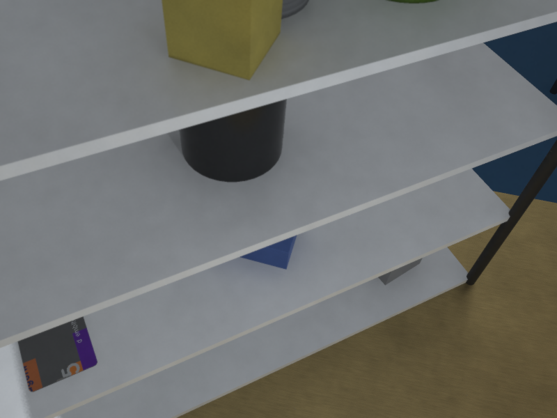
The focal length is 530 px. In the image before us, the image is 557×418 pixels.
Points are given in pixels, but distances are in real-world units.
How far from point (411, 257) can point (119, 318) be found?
27.9cm

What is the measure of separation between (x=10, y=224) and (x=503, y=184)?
1.68 metres

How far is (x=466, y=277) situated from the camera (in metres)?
0.66

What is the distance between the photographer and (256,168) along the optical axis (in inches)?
15.21

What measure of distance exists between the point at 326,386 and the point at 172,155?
1.045ft

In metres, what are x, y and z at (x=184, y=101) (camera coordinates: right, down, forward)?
(-0.044, -0.051, 0.248)

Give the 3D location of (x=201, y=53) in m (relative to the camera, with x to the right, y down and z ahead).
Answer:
(-0.038, -0.076, 0.258)

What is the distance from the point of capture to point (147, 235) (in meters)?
0.36

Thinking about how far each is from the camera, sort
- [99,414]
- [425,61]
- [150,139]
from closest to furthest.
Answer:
1. [150,139]
2. [425,61]
3. [99,414]

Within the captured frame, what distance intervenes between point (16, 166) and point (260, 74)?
0.394 ft

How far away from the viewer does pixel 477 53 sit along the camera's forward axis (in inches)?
20.04

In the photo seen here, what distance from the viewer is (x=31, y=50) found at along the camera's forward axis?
10.41 inches

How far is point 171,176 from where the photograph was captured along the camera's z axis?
1.281 feet

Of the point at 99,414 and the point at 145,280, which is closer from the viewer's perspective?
the point at 145,280

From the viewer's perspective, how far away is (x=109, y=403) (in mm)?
541

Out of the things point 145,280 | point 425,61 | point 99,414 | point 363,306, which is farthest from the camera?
point 363,306

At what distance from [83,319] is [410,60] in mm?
342

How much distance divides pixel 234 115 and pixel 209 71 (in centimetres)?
7.7

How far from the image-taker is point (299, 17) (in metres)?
0.30

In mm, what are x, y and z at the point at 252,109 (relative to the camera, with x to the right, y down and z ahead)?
(-17, -64, 339)

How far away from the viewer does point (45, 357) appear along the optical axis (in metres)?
0.43

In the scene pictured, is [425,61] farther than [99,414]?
No
